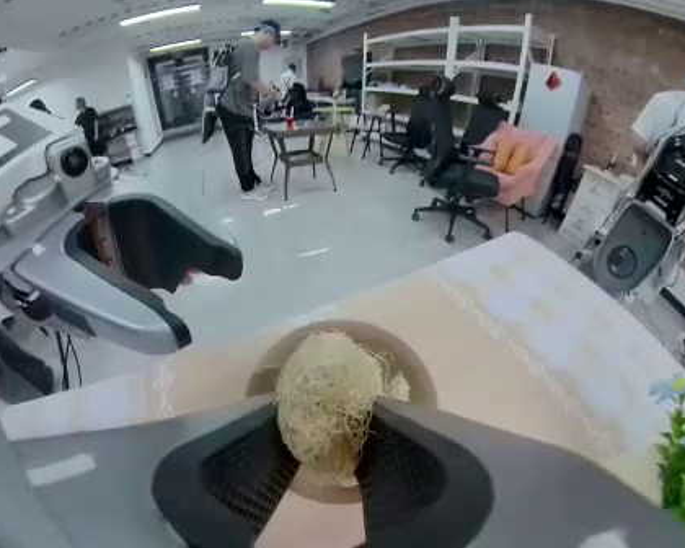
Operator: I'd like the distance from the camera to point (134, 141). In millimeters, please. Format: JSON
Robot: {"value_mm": 3955}
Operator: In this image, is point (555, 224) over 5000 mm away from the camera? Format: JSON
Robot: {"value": false}
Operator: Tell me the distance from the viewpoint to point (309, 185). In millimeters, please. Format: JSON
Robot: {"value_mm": 2657}
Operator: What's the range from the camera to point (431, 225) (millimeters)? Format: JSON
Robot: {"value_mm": 2063}
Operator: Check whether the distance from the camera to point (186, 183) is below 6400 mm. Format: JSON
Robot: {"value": true}
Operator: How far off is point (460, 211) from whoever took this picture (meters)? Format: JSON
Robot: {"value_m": 1.99}
